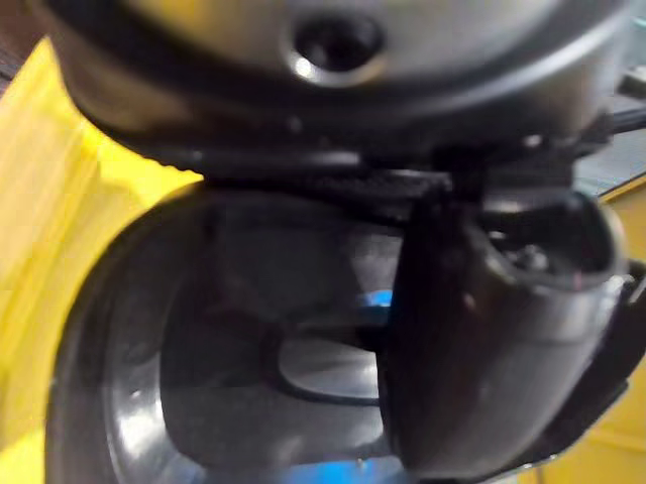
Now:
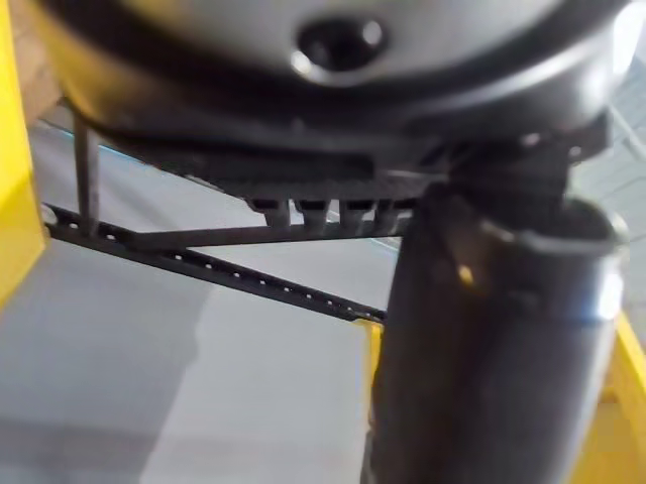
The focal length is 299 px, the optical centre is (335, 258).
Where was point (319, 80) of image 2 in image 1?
moved
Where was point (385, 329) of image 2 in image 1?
on the gripper
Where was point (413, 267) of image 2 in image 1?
on the gripper
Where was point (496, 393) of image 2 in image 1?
on the gripper
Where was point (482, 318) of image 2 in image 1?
on the gripper
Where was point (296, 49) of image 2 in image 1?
moved
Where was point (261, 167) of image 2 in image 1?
on the gripper
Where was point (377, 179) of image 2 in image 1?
on the gripper
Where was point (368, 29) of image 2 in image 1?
moved
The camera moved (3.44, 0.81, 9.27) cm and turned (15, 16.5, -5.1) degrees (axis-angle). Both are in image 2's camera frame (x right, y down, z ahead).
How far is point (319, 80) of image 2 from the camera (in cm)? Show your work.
Same point in image 1: it moved, so can't triangulate
Estimated depth ≈ 4.5 cm
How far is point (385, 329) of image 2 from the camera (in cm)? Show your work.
Same point in image 1: it moves with the camera, so can't triangulate
Estimated depth ≈ 6.7 cm
